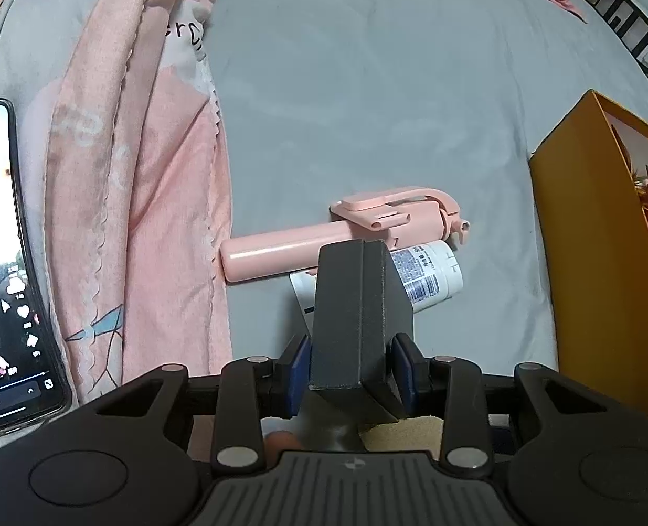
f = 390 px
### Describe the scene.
A black gripper holds a dark grey box above a pale grey-blue sheet. A pink handled object and a white tube lie beyond it, with pink patterned fabric and a phone on the left. A mustard-coloured box stands on the right.

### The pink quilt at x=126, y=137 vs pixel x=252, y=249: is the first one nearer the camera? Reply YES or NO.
YES.

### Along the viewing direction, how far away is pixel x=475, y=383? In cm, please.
Pixel x=475, y=383 sits about 8.8 centimeters away.

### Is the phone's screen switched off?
No, the screen is lit up.

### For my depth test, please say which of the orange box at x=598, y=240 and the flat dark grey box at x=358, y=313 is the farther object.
The orange box is further away.

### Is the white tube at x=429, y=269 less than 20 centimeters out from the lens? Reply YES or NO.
NO.

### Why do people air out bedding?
Airing it out lets moisture escape and keeps it smelling fresh.

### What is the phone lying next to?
The pink patterned fabric

